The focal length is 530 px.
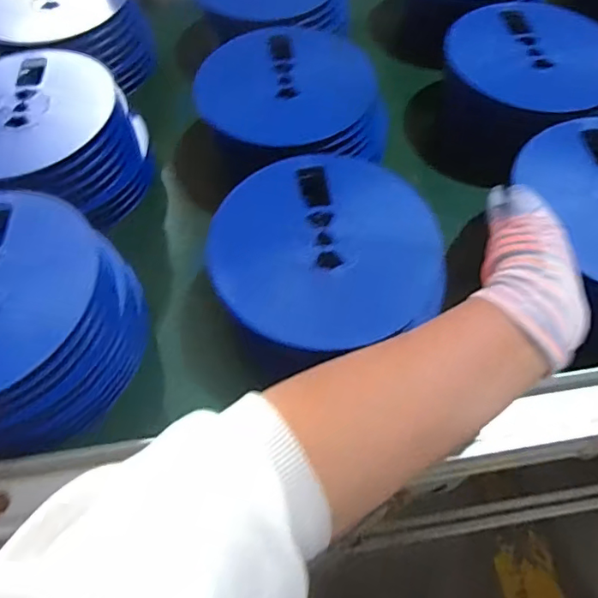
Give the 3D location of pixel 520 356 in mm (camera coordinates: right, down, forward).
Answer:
(129, 31, 325)

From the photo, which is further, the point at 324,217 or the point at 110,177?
the point at 110,177

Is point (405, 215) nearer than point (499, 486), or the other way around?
point (405, 215)

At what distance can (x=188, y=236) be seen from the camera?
52.6 cm

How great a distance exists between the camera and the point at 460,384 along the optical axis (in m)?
0.318

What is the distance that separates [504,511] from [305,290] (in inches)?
40.65

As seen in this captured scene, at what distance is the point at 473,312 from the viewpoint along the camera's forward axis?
13.36 inches

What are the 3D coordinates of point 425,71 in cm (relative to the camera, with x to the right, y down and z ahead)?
(16.6, -29.8, 65.6)

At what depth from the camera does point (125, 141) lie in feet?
1.655

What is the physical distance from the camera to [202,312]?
0.493 meters

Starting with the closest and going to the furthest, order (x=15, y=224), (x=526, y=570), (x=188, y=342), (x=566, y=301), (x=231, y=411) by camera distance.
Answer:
1. (x=231, y=411)
2. (x=566, y=301)
3. (x=15, y=224)
4. (x=188, y=342)
5. (x=526, y=570)

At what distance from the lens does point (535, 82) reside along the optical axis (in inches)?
19.58

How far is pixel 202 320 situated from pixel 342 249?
158 millimetres

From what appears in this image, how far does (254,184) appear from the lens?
433mm

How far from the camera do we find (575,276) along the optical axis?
0.346m

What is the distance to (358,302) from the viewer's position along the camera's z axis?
0.393 metres

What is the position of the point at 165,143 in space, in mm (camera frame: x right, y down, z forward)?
(-148, -173, 567)

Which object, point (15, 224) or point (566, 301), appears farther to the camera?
point (15, 224)

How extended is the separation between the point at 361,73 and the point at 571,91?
0.666 ft

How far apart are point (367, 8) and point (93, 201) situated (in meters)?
0.473

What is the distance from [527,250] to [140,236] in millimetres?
380

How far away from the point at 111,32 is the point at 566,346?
550mm

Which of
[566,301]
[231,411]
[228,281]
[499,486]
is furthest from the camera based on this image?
[499,486]
